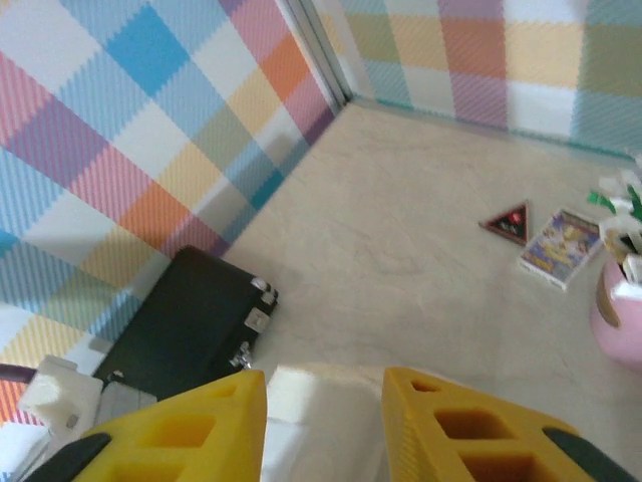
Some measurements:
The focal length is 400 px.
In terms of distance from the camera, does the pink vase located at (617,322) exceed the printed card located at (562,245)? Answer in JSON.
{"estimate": false}
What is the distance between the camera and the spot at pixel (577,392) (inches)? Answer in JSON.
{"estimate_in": 15.5}
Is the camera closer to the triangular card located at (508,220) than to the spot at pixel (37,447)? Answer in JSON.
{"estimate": true}
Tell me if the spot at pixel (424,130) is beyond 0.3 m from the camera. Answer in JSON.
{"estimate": true}
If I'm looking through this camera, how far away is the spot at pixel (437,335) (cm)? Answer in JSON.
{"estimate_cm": 48.0}
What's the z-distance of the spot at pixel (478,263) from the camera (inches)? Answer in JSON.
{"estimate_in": 19.8}
